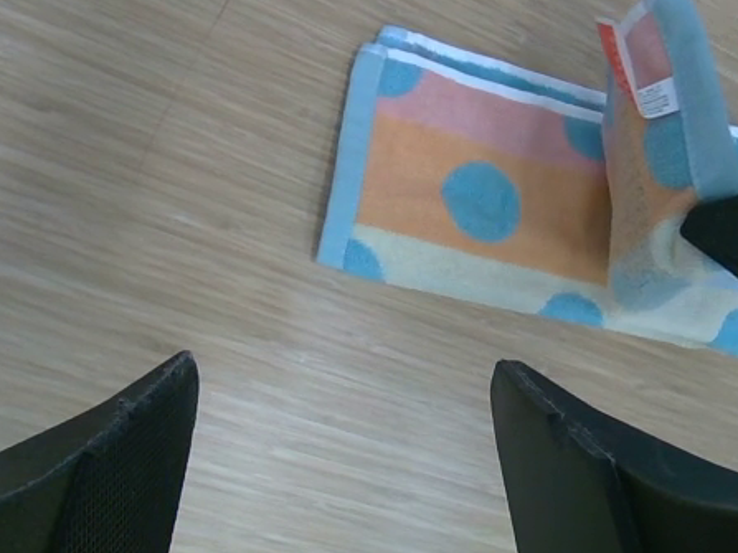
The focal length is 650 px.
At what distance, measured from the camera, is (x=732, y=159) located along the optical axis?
0.749 feet

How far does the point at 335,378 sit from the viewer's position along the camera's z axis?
1.126ft

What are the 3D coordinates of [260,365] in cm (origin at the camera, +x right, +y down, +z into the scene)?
(-5.6, 4.6, 33.3)

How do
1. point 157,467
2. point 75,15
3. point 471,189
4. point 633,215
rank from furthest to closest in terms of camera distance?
1. point 471,189
2. point 75,15
3. point 633,215
4. point 157,467

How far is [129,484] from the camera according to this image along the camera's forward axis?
0.10 meters

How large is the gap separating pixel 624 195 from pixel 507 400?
0.17 meters

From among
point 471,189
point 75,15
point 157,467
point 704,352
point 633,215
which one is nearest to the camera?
point 157,467

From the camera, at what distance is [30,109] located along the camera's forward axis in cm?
30.4

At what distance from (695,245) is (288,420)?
0.686ft

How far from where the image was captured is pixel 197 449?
325 millimetres

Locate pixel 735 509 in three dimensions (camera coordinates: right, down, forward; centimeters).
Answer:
(3.3, 2.1, 5.8)

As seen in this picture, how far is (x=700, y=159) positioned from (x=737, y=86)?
225mm

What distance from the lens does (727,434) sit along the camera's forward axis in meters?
0.41

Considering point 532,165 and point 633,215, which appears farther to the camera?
point 532,165

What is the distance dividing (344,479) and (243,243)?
0.14 meters

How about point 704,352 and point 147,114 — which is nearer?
point 147,114

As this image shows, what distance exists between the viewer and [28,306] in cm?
30.4

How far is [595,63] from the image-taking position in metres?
0.38

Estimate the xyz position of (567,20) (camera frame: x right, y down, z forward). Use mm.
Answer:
(114, -148, 377)

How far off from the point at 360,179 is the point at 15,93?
16.8cm

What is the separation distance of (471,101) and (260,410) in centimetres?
20.0

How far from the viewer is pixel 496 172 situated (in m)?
0.36

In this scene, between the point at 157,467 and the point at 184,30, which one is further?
the point at 184,30
